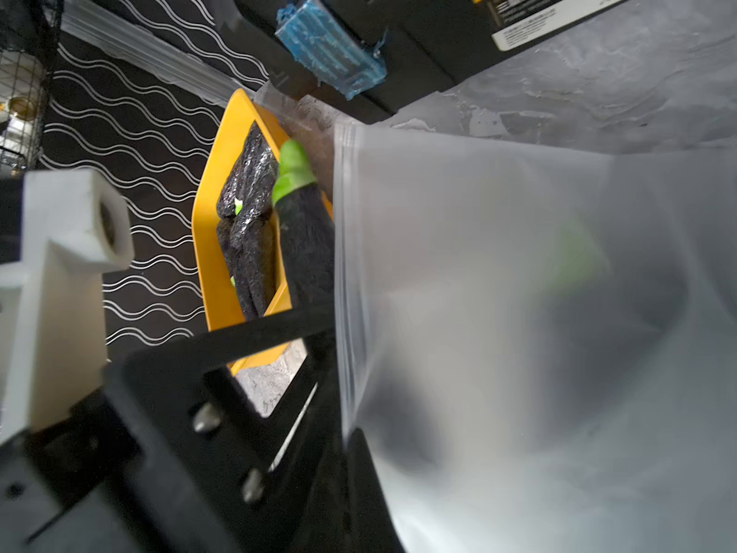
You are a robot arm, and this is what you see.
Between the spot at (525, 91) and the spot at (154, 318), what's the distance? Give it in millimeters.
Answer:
603 millimeters
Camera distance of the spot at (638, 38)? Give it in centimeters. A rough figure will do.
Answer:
18 centimeters
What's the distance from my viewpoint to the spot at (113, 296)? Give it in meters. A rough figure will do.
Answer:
0.48 meters
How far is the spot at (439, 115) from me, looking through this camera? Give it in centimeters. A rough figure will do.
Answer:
27 centimeters
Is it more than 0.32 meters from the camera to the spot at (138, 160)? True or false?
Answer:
true
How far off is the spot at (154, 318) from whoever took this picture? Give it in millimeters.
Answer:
522 millimeters
